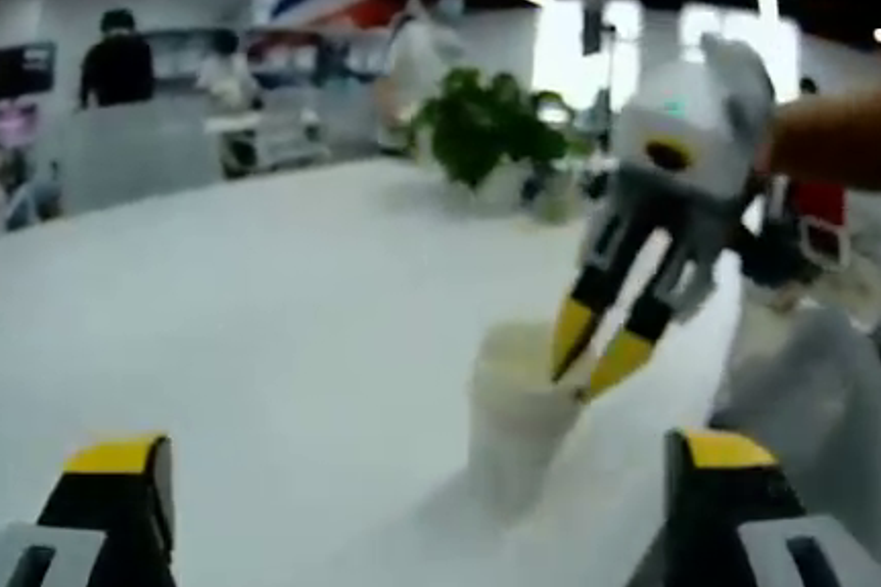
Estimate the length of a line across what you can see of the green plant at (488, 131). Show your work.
True size ≈ 30.0 cm
Endpoints: (426, 103), (555, 161)
Size in pixels = sqrt((555 - 426)^2 + (161 - 103)^2) = 141 px
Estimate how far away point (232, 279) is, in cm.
59.0
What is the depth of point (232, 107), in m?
3.981
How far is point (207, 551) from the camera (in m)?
0.214
